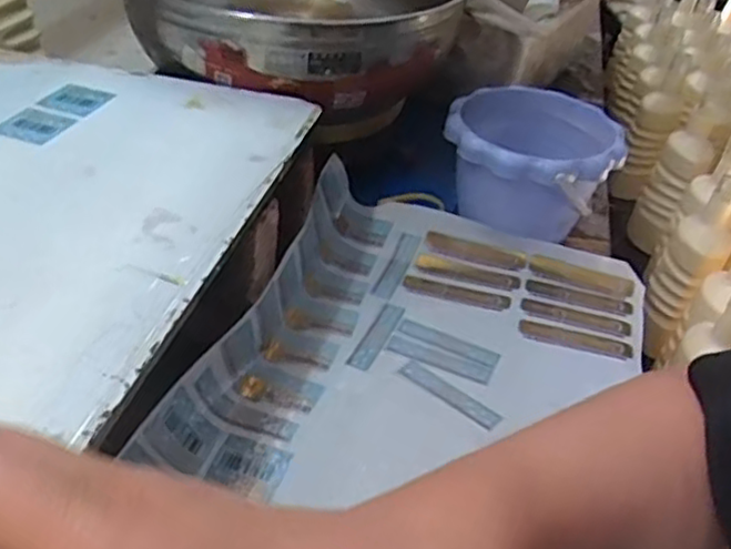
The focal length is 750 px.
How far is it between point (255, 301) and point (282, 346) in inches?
2.08

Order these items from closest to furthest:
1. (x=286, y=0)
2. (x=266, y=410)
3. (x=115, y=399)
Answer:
(x=115, y=399), (x=266, y=410), (x=286, y=0)

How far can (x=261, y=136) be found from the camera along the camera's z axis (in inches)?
22.11

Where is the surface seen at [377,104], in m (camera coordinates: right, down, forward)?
(0.011, -0.152, 0.676)

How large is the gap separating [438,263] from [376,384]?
0.522 feet

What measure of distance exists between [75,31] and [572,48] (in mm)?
706

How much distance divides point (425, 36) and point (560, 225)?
8.24 inches

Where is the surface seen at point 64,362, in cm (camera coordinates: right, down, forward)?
(-15.0, 4.4, 37.7)

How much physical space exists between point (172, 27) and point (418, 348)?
33.2cm

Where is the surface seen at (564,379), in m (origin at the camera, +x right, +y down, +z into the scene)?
(0.153, 0.081, 0.579)

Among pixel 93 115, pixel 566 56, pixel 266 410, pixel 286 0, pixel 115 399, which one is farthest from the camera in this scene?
pixel 566 56

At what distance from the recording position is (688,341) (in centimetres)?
76.4

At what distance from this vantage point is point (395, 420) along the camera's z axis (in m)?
0.532

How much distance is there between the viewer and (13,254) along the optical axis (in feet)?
1.477

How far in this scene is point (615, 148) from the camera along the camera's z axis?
643 mm

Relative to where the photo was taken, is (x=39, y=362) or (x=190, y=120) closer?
(x=39, y=362)

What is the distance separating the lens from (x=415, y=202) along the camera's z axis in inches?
28.38

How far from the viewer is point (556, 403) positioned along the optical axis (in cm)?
55.9

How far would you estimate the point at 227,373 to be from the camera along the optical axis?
0.529 meters

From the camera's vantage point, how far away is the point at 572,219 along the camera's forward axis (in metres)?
0.680

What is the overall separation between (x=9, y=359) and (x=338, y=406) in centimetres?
23.3

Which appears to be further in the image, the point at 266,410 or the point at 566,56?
the point at 566,56

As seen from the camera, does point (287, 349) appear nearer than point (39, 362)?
No
